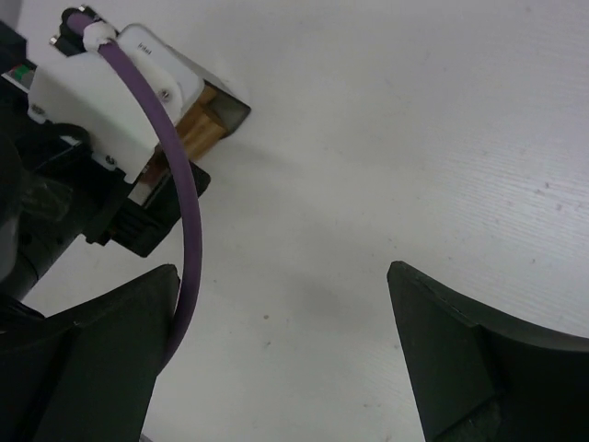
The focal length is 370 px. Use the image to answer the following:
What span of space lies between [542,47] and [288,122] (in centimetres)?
21.6

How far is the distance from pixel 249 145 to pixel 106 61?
231mm

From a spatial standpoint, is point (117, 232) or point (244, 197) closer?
point (117, 232)

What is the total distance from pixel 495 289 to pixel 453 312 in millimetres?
234

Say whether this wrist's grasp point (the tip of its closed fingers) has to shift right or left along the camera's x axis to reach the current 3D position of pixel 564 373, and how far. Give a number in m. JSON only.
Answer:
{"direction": "right", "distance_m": 0.044}

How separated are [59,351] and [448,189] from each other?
29.3cm

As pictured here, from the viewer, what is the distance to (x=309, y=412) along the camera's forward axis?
348 millimetres

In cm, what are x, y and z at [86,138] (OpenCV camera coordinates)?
(-10.5, -4.3, 18.1)

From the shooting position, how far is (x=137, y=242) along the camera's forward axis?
265 mm

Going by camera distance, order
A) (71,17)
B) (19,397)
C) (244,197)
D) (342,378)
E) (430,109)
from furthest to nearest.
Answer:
(244,197), (342,378), (430,109), (71,17), (19,397)

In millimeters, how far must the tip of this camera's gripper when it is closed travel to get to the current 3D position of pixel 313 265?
201

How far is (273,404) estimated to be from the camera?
363 millimetres

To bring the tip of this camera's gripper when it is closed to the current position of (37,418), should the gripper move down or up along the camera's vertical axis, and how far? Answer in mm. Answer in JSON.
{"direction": "down", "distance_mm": 18}

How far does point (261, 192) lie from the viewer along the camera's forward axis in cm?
37.0

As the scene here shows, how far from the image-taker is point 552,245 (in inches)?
10.77

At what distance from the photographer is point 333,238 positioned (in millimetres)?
340

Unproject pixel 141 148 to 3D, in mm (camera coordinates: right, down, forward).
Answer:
(-75, -36, 176)

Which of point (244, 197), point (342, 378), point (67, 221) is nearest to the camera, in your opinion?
point (67, 221)

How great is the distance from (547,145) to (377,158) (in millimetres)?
129

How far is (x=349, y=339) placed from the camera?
334 mm

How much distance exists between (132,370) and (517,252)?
28.4 centimetres

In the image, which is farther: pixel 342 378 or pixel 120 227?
pixel 342 378

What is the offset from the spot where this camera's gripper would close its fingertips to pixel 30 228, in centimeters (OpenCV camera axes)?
(-11.9, -1.7, 2.0)

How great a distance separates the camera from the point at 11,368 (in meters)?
0.062

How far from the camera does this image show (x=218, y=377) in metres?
0.389

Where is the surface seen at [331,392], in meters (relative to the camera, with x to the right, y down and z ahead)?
(0.033, 0.159, 0.340)

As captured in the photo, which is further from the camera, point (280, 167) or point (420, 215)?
point (280, 167)
